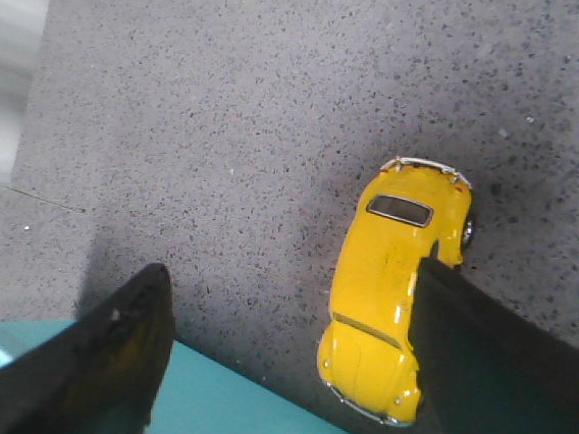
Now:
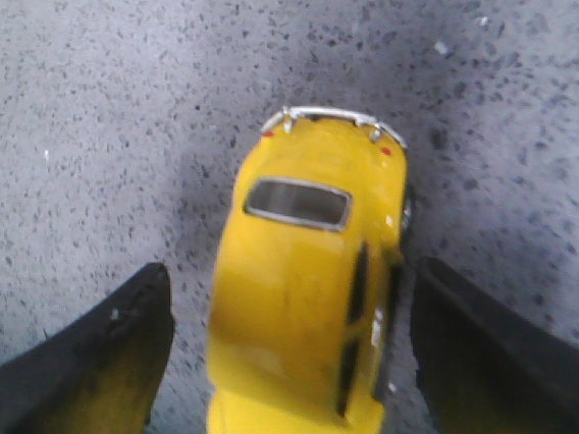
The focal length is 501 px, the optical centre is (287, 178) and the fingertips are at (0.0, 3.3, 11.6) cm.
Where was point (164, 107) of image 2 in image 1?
[316, 149]
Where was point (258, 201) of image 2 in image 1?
[375, 206]
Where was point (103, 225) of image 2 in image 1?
[262, 221]
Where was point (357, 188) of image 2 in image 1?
[437, 207]
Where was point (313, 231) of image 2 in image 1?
[407, 225]
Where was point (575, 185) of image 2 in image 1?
out of view
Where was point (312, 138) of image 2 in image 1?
[412, 175]
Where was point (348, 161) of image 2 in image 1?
[433, 191]
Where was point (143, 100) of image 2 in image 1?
[303, 143]
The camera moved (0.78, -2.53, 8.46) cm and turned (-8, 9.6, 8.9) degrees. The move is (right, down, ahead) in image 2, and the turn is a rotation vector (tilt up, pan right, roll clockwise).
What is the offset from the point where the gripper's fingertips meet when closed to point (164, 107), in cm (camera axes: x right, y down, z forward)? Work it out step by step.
Match in image 1: (316, 149)
Lens distortion: small
Corrected for the turn = (316, 149) rotated by (8, -9.6, -8.9) degrees = (221, 80)
Disparity in x = 221 − 164 = 57 px
Pixels from centre = 221 − 287 = -66 px
Depth = (focal length × move right − pixels from centre × move ahead) / disparity = (501 × 0.78 − (-66) × 8.46) / 57 = (390.78 − (-558.36)) / 57 = 949.14 / 57 = 16.7 cm
Right of the camera = (x − centre x) × depth / focal length = (164 − 287) × 16.7 / 501 = -4.1 cm
Down from the camera = (y − centre y) × depth / focal length = (107 − 178) × 16.7 / 501 = -2.4 cm
Offset = (right, down, depth) − fingertips = (-4.1, -2.4, 16.7) − (0.0, 3.3, 11.6) = (-4.1, -5.7, 5.1) cm
Would the fingertips close on that exact spot? no
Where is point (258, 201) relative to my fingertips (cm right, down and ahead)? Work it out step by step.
Match in image 1: (375, 206)
Lens distortion: small
Corrected for the turn = (375, 206) rotated by (8, -9.6, -8.9) degrees = (288, 129)
Disparity in y = 129 − 201 = -72 px
Pixels from centre = 129 − 178 = -49 px
Depth = (focal length × move down − pixels from centre × move ahead) / disparity = (501 × (-2.53) − (-49) × 8.46) / (-72) = (-1267.53 − (-414.54)) / (-72) = -852.99 / (-72) = 11.8 cm
Right of the camera = (x − centre x) × depth / focal length = (258 − 287) × 11.8 / 501 = -0.7 cm
Down from the camera = (y − centre y) × depth / focal length = (201 − 178) × 11.8 / 501 = 0.5 cm
Offset = (right, down, depth) − fingertips = (-0.7, 0.5, 11.8) − (0.0, 3.3, 11.6) = (-0.7, -2.8, 0.2) cm
Would the fingertips close on that exact spot? no
